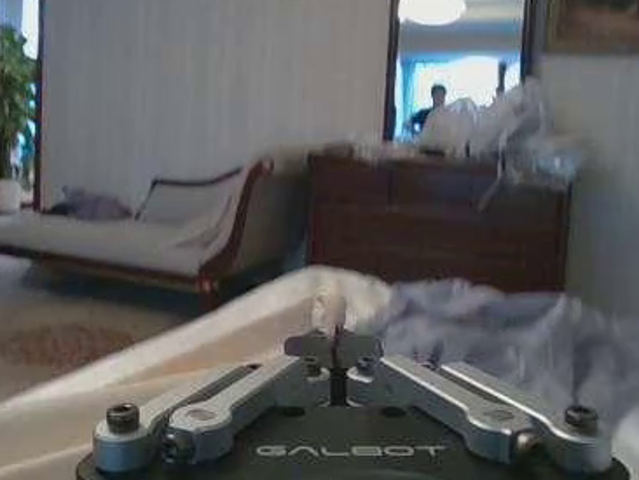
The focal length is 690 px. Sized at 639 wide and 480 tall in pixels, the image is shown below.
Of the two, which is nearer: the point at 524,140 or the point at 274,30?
the point at 524,140

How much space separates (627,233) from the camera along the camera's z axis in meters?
3.172

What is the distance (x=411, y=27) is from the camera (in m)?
3.367

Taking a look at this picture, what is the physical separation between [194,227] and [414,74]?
1.329 meters

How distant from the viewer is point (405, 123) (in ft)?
11.291

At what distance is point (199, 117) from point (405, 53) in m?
1.265

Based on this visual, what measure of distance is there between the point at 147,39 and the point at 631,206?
279.4 cm

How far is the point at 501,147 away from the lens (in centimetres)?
282.8

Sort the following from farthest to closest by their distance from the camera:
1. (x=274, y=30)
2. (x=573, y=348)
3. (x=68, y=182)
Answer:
(x=68, y=182) → (x=274, y=30) → (x=573, y=348)

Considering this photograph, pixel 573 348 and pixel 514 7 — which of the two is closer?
pixel 573 348

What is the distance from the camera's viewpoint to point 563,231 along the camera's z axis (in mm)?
2816

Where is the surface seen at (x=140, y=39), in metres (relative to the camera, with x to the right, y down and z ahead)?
(-1.079, -1.212, 4.024)

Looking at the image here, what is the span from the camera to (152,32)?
13.074 ft

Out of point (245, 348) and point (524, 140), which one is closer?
point (245, 348)

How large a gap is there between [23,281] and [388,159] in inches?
88.93

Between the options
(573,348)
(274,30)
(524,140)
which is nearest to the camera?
(573,348)

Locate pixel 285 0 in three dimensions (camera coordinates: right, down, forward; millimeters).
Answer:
(-185, -1302, 3645)

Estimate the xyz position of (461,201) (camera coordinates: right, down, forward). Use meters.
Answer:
(0.604, -0.167, 2.946)

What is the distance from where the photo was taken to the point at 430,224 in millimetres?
3013

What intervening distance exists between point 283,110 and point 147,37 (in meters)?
1.016

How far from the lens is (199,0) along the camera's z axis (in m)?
3.839

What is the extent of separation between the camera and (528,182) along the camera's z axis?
2807 mm

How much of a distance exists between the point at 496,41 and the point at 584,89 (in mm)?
460
